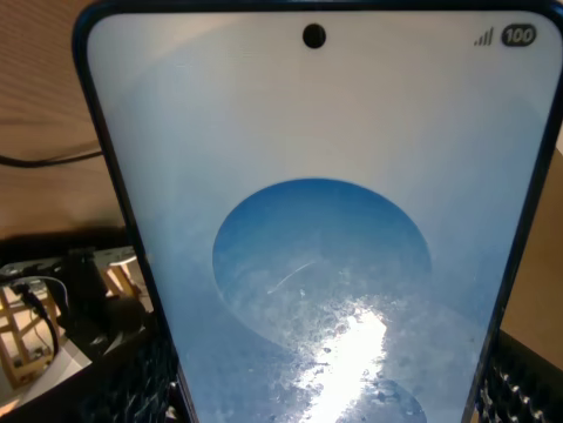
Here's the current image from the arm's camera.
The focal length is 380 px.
From where the fingers are now, what move reaches the phone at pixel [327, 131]? Give all three directions. Answer in cm.
Right 0.1cm, up 5.6cm, back 0.7cm.
